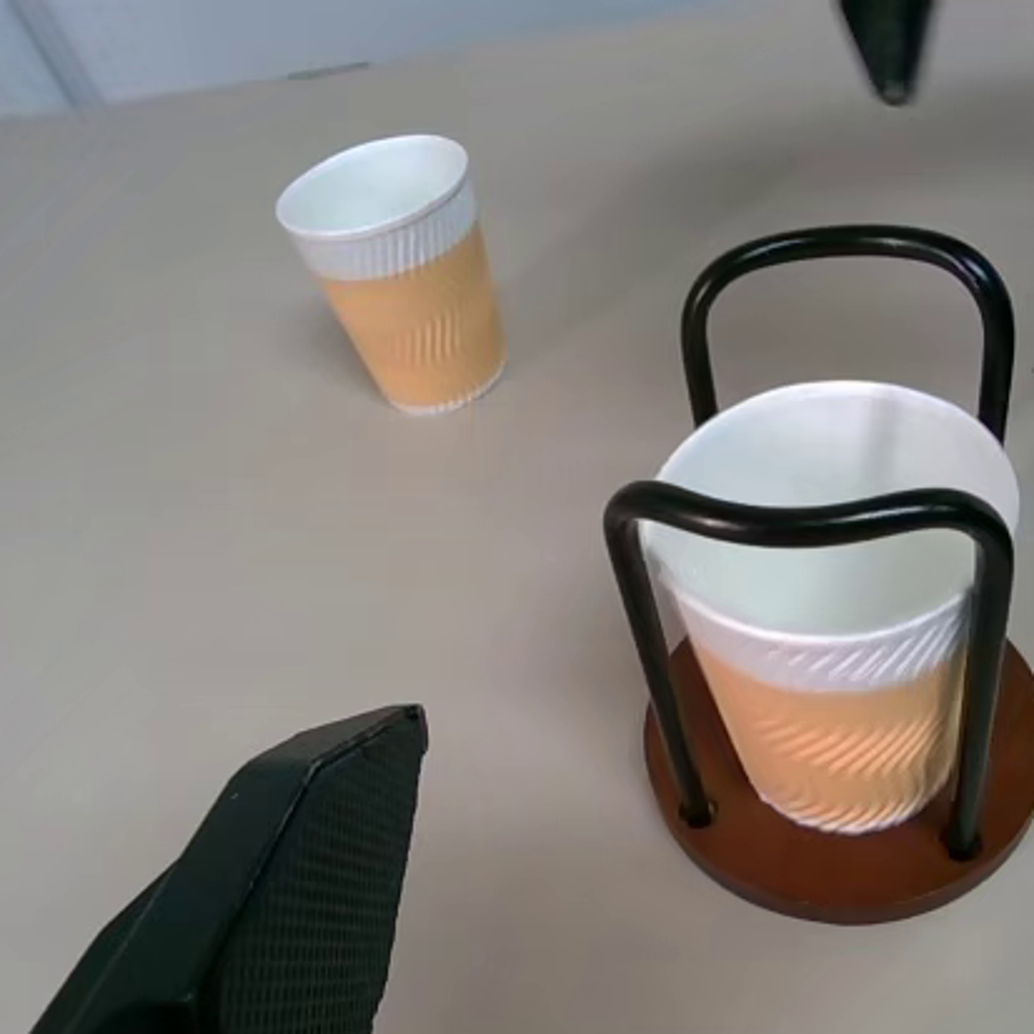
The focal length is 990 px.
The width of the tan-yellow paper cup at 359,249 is 60 millimeters.
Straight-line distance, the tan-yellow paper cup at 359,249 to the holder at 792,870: 245 millimeters.
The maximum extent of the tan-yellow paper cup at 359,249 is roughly 99 millimeters.
